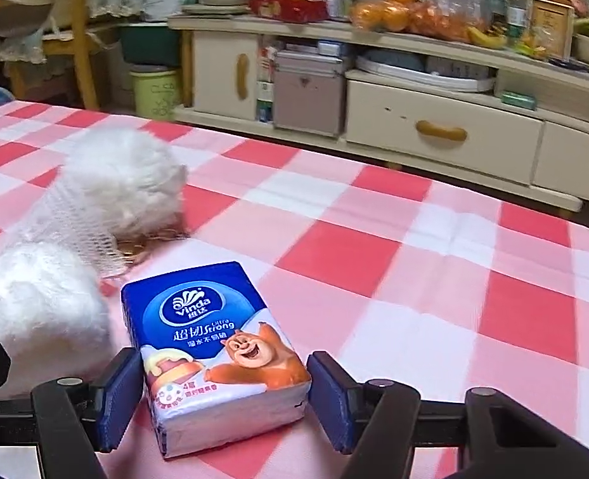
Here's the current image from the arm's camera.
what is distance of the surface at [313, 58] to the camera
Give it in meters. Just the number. 1.159
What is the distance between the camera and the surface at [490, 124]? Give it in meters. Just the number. 1.054
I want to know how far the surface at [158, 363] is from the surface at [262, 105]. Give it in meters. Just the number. 1.258
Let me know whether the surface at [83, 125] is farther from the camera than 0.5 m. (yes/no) No.
